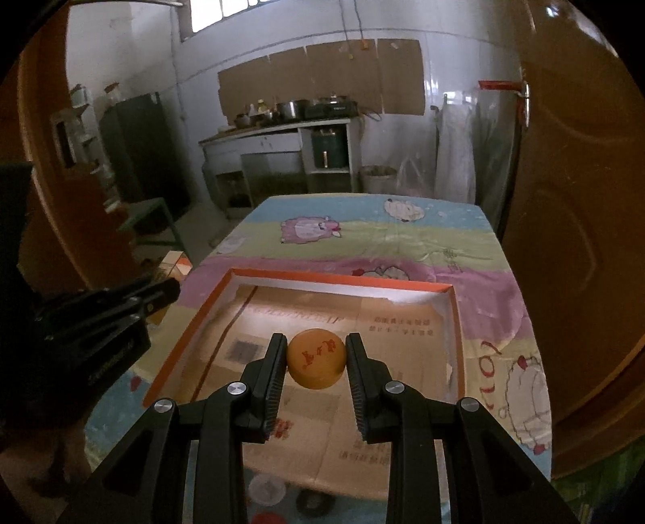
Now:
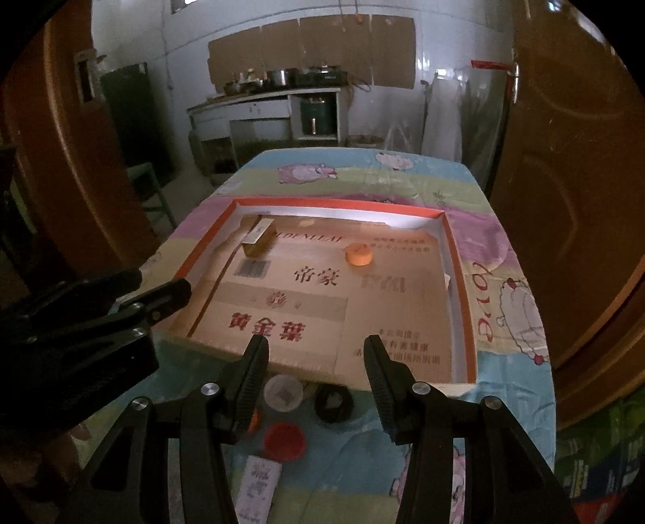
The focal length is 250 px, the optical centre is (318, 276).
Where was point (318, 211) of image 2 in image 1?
[317, 286]
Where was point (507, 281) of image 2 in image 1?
[517, 360]
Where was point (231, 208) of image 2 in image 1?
[228, 278]
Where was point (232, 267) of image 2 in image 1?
[224, 349]
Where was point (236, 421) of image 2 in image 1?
on the gripper
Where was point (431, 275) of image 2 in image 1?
[432, 366]
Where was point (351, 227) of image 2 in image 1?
[351, 303]
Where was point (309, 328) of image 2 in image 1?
[297, 426]
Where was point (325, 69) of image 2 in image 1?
[334, 100]
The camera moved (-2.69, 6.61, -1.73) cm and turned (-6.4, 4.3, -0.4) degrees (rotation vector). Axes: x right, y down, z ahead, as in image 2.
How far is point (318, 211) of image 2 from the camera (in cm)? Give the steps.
Same point in image 1: (317, 286)
Lens distortion: small
Without the rotation = (317, 286) rotated by (6.4, -4.3, 0.4) degrees = (298, 258)
Shift in y = 258 - 211 = 47 px
Pixels from centre = 258 - 276 = -18 px
Depth = (focal length × move down - pixels from centre × move ahead) / shift = (250 × 6.61 - (-18) × (-1.73)) / 47 = (1652.5 - 31.14) / 47 = 1621.36 / 47 = 34.5 cm
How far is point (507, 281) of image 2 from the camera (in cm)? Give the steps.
Same point in image 1: (517, 360)
Lens distortion: too large to triangulate
Estimated depth ≈ 24.6 cm
